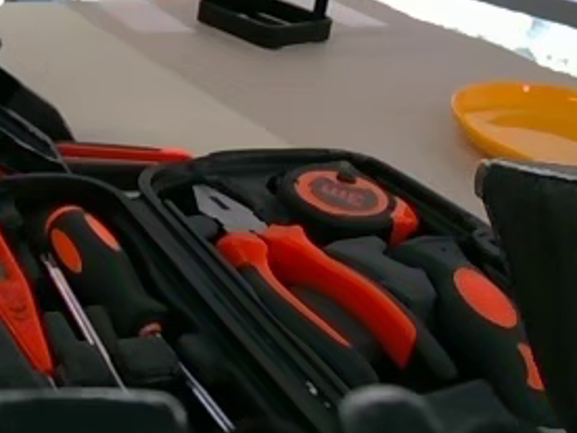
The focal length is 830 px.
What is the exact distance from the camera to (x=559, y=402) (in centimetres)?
9.1

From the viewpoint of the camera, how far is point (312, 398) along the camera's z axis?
10.28 inches

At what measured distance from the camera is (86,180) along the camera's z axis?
1.181 ft

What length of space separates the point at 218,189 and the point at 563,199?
30.9cm

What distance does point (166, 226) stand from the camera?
0.344 m

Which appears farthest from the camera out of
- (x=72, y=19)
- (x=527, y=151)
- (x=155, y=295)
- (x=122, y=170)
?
(x=72, y=19)

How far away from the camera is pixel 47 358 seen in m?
0.258

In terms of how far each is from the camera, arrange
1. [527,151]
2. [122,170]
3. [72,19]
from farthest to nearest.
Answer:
[72,19] → [527,151] → [122,170]

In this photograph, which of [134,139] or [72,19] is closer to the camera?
[134,139]

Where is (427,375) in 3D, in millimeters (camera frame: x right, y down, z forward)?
(46, 53, 296)

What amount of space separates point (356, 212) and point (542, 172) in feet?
0.965

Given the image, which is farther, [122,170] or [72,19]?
[72,19]

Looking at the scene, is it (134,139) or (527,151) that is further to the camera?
(527,151)

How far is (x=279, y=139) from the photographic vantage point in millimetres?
533

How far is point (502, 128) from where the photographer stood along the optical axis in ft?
2.050

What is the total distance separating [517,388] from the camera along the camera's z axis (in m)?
0.290

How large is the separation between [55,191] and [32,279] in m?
0.066

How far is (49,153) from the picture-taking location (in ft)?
1.289

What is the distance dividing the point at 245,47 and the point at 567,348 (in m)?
0.655

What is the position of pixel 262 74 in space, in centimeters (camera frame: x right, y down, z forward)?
(-2.1, -11.4, 65.5)

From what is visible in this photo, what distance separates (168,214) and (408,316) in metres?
0.107

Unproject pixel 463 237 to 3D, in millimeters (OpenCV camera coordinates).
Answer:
(76, 8, 382)

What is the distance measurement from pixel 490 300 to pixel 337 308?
57 millimetres
